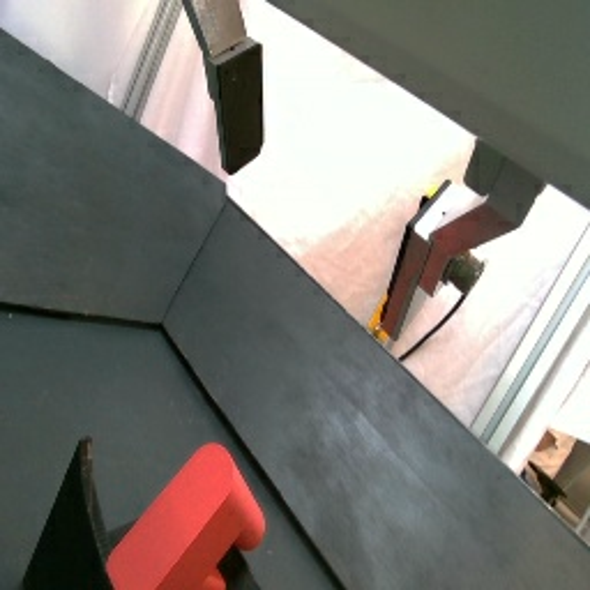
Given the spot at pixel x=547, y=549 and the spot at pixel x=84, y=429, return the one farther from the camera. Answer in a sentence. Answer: The spot at pixel x=547, y=549 sits farther back.
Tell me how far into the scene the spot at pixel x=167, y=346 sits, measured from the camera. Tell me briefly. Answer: Roughly 0.472 m.
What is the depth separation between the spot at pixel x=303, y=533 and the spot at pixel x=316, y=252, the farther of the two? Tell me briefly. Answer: 0.252 m farther.
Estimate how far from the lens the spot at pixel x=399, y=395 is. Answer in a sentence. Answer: I'd estimate 0.440 m.
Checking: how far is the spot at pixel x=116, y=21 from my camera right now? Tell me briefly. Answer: Looks like 0.859 m.
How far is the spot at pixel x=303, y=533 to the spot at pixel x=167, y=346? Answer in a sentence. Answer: They're about 0.243 m apart.
